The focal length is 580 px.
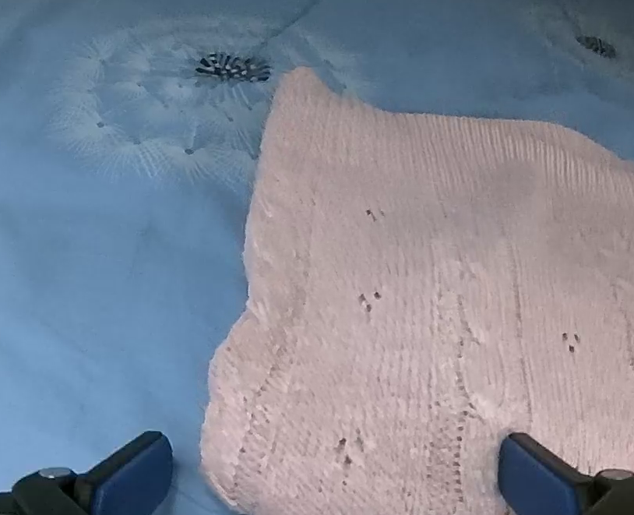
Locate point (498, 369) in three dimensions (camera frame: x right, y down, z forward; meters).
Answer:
(0.055, 0.033, 0.168)

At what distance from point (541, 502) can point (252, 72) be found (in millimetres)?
281

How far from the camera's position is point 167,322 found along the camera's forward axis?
20.3 cm

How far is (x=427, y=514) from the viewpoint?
0.140 meters

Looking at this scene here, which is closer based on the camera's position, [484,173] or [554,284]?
[554,284]

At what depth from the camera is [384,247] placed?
20.1 cm

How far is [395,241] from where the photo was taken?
0.668 feet

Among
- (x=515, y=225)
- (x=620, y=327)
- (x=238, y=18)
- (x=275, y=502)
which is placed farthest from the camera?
(x=238, y=18)

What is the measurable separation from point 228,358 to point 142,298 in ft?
0.204

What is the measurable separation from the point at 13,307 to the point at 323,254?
0.384 ft

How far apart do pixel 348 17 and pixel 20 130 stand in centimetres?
24.7

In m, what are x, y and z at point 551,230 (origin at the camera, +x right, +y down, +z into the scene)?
(0.100, -0.013, 0.237)

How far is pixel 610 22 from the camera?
545 millimetres

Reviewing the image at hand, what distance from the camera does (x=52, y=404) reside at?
174 mm

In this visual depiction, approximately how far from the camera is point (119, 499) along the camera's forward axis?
107mm

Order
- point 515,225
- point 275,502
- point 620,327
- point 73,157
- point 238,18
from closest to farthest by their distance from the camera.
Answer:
point 275,502, point 620,327, point 515,225, point 73,157, point 238,18

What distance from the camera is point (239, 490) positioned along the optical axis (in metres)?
0.142

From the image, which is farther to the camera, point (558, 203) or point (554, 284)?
point (558, 203)

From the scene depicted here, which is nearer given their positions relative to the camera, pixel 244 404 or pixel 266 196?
pixel 244 404

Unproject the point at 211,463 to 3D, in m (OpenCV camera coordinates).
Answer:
(-0.028, 0.054, 0.146)

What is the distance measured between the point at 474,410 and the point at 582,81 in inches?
13.62

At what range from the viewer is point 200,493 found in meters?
0.161

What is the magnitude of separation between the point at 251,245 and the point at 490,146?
148 mm
